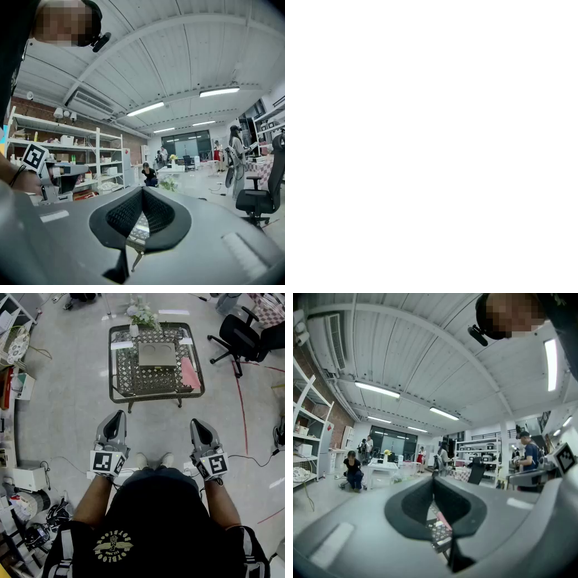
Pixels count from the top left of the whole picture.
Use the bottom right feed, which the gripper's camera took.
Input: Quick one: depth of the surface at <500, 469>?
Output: 1.73 metres
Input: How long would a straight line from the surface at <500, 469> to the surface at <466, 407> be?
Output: 2.21 metres
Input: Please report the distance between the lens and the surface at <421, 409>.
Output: 3.26 metres
